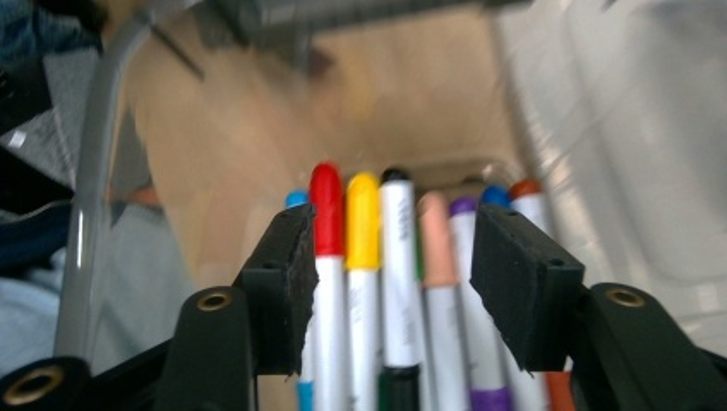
The surface at [244, 307] and the surface at [393, 273] differ in depth, and the closer of them is the surface at [244, 307].
The segment joining the surface at [244, 307] and the surface at [607, 254] has a length of 17.7cm.
From the surface at [328, 108] to the surface at [426, 256] it is 11.4cm.
